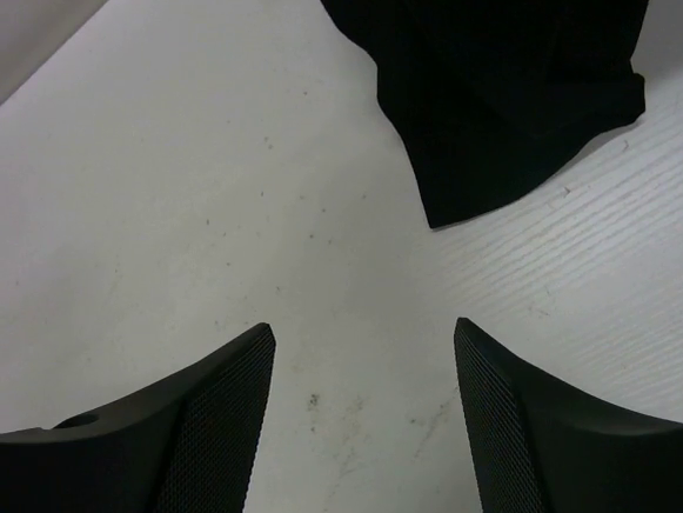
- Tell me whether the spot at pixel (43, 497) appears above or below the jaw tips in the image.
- below
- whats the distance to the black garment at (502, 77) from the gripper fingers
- 5.2 in
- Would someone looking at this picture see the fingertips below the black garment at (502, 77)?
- yes
